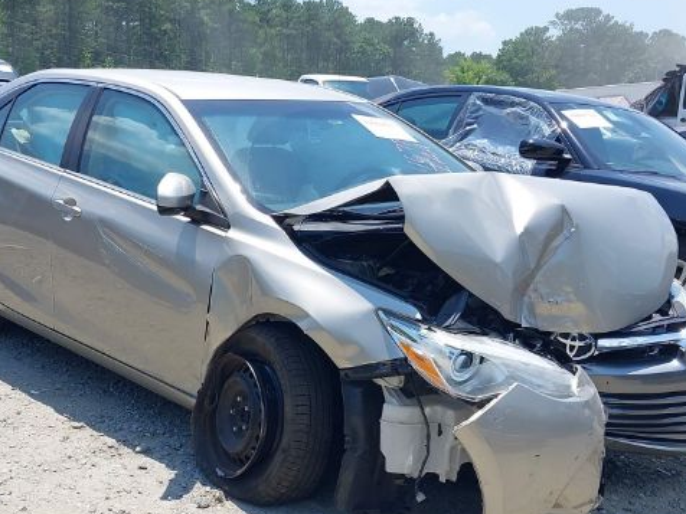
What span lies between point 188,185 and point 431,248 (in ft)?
3.70

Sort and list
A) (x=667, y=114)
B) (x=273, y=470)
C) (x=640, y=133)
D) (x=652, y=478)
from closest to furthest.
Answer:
(x=273, y=470) → (x=652, y=478) → (x=640, y=133) → (x=667, y=114)

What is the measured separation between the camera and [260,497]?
11.9 ft

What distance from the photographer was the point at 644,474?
445 centimetres

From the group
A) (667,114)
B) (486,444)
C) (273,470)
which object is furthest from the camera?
(667,114)

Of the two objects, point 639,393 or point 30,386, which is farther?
point 30,386

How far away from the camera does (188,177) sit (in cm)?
409

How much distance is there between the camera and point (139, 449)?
4.26 meters

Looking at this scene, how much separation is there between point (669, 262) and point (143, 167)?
7.69ft

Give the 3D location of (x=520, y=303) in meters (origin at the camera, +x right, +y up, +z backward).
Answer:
(0.61, -0.16, -3.33)

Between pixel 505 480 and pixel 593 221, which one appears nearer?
pixel 505 480

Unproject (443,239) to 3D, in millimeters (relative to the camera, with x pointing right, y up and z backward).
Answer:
(351, 60, -3393)

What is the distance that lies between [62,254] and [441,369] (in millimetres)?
2307

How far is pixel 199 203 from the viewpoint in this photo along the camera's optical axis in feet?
13.4

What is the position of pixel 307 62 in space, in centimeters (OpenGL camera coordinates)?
(-265, 1445, -7127)

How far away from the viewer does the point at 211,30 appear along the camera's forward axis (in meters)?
61.4

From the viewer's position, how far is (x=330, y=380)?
3.54 m

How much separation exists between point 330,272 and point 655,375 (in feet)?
4.59

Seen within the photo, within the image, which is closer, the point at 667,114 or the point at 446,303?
the point at 446,303

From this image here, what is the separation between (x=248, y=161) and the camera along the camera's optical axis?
4.25 metres

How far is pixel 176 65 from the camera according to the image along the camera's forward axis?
58.1 metres

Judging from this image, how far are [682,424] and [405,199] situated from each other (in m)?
1.54

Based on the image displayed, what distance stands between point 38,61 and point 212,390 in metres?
51.0
